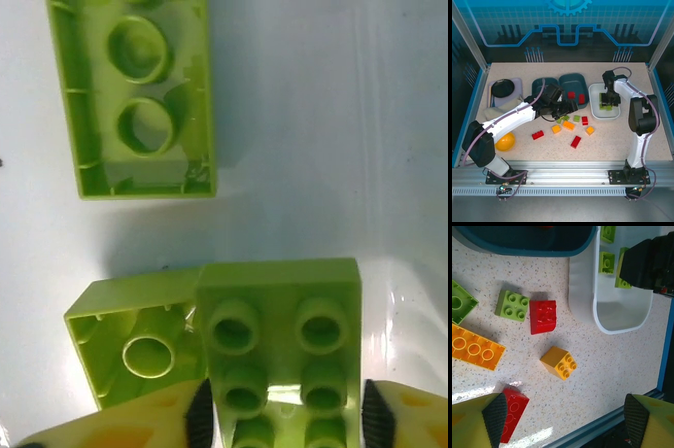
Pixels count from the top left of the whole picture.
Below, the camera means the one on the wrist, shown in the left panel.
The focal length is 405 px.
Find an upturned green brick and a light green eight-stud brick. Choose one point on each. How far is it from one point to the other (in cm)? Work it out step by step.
Upturned green brick: at (138, 98), depth ≈ 8.8 cm
Light green eight-stud brick: at (279, 341), depth ≈ 8.4 cm
Gap in the image plane ≈ 6.1 cm
Depth gap = 8.8 - 8.4 = 0.4 cm
Straight-line distance = √(gap in the image plane² + depth gap²) = √(6.1² + 0.4²) = 6.1 cm
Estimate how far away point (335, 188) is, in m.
0.110
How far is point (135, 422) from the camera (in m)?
0.070
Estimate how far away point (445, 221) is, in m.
0.113
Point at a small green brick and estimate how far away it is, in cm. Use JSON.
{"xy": [132, 351], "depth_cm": 10.1}
